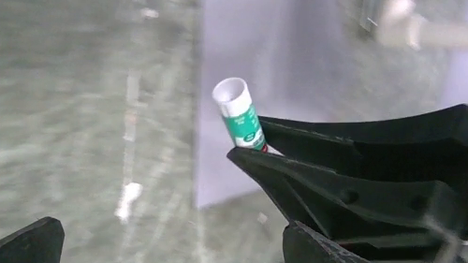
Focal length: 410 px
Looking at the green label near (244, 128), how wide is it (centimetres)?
1.7 centimetres
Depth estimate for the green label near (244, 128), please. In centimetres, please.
23.1 centimetres
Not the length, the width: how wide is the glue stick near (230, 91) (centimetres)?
1.8 centimetres
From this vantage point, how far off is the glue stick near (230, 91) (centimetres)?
22.1 centimetres
